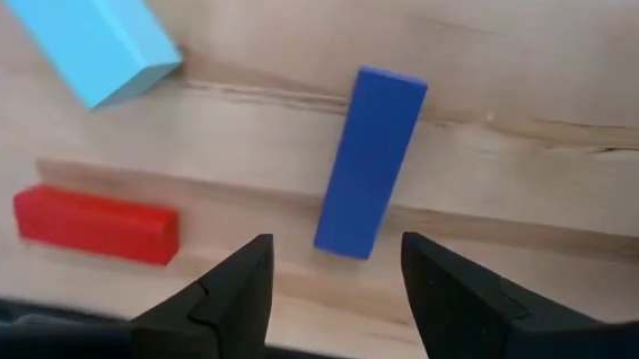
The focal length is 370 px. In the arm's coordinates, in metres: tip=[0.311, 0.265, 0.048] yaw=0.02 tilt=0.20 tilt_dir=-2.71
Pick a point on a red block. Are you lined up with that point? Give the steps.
Red block: pixel (97, 225)
Going straight down, the gripper lands at: (355, 180)
Error right in the image ≈ -0.119 m
Error up in the image ≈ -0.027 m
Image right, in the arm's axes = (cos(yaw), sin(yaw)) = (cos(0.02), sin(0.02)) = (1.000, 0.020)
Image up, in the arm's axes = (-sin(yaw), cos(yaw)) = (-0.020, 1.000)
Move = error right × image right + error up × image up = -0.119 × (1.000, 0.020) + (-0.027) × (-0.020, 1.000) = (-0.118, -0.029) m
Target = tip + move = (0.311, 0.265) + (-0.118, -0.029) = (0.193, 0.236) m
Length of the move = √((-0.118)² + (-0.029)²) = 0.122 m
Lined up (within 0.02 m)? 0.122 ≥ 0.02, so no
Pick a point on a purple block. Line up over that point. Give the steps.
Purple block: pixel (370, 162)
Going straight down, the gripper lands at: (355, 180)
Error right in the image ≈ 0.005 m
Error up in the image ≈ 0.009 m
Image right, in the arm's axes = (cos(yaw), sin(yaw)) = (cos(0.02), sin(0.02)) = (1.000, 0.020)
Image up, in the arm's axes = (-sin(yaw), cos(yaw)) = (-0.020, 1.000)
Move = error right × image right + error up × image up = 0.005 × (1.000, 0.020) + 0.009 × (-0.020, 1.000) = (0.005, 0.009) m
Target = tip + move = (0.311, 0.265) + (0.005, 0.009) = (0.316, 0.274) m
Length of the move = √(0.005² + 0.009²) = 0.010 m
Lined up before the move (within 0.02 m)? 0.010 < 0.02, so yes
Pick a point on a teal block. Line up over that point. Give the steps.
Teal block: pixel (86, 37)
Going straight down, the gripper lands at: (355, 180)
Error right in the image ≈ -0.091 m
Error up in the image ≈ 0.057 m
Image right, in the arm's axes = (cos(yaw), sin(yaw)) = (cos(0.02), sin(0.02)) = (1.000, 0.020)
Image up, in the arm's axes = (-sin(yaw), cos(yaw)) = (-0.020, 1.000)
Move = error right × image right + error up × image up = -0.091 × (1.000, 0.020) + 0.057 × (-0.020, 1.000) = (-0.092, 0.055) m
Target = tip + move = (0.311, 0.265) + (-0.092, 0.055) = (0.219, 0.320) m
Length of the move = √((-0.092)² + 0.055²) = 0.107 m
Lined up before the move (within 0.02 m)? 0.107 ≥ 0.02, so no
